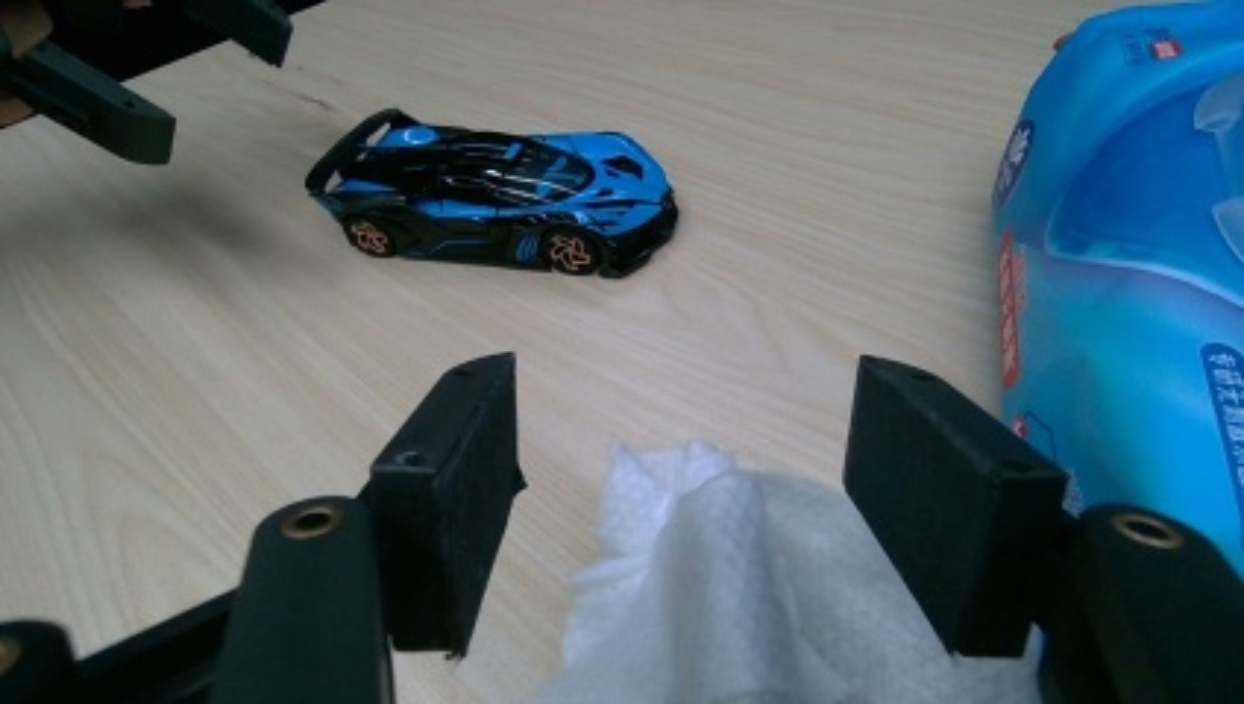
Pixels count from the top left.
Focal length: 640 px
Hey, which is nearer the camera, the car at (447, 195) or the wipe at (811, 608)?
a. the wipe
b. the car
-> a
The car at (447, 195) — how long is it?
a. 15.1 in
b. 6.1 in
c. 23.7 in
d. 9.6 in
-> b
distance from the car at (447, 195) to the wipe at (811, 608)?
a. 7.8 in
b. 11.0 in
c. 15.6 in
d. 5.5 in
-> a
